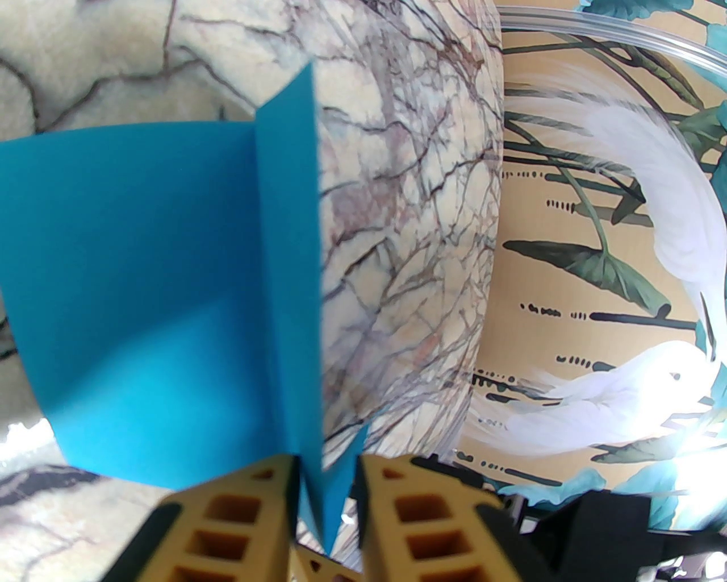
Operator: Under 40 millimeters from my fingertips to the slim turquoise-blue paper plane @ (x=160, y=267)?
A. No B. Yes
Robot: A
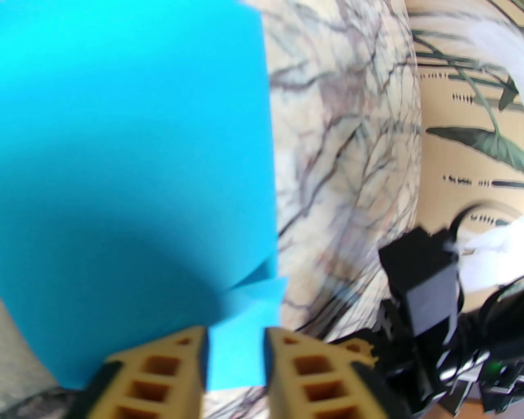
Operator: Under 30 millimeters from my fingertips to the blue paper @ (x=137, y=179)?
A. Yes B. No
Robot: B
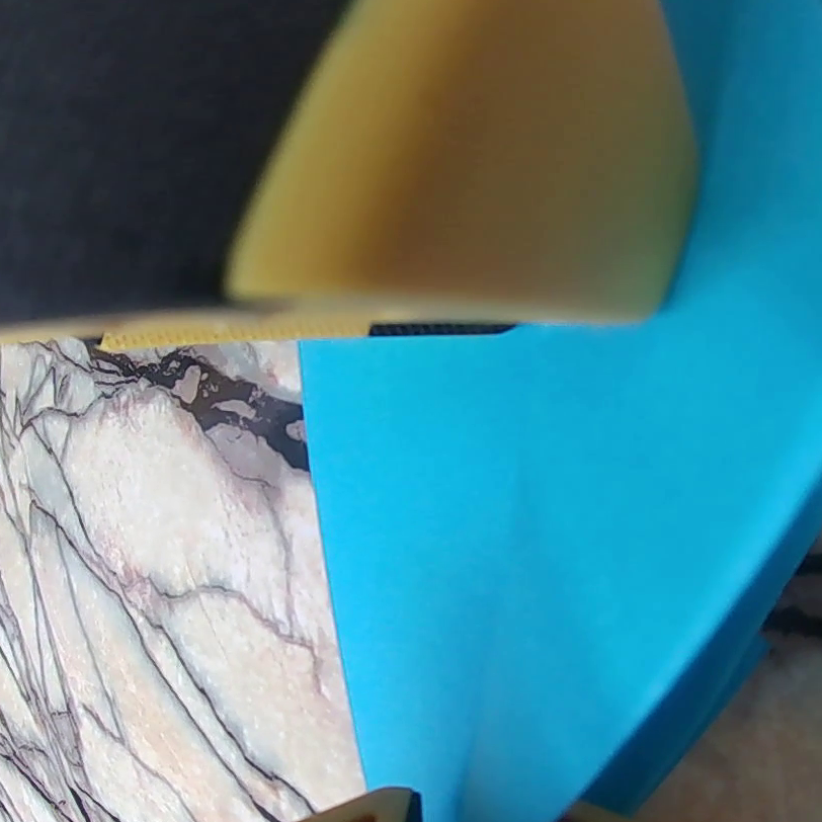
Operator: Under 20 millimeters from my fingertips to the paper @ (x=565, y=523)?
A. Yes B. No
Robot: B
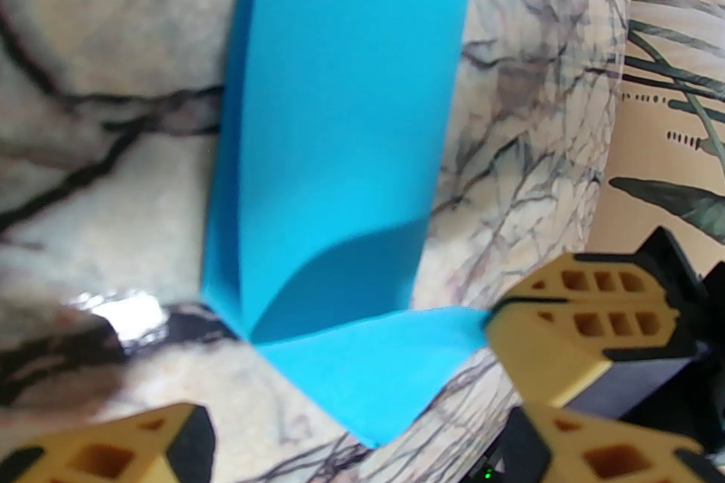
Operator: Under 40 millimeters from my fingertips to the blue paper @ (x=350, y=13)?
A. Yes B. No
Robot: B
